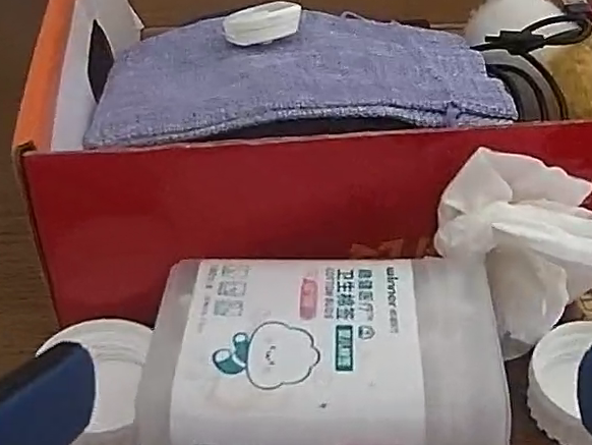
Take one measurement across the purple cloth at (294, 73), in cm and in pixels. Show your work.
Real size: about 13.9 cm
Endpoints: (106, 85), (483, 62)
Apparent size = sqrt((483 - 106)^2 + (85 - 62)^2) = 378 px
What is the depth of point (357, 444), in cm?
15.5
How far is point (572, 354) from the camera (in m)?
0.209
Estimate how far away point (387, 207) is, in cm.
21.1
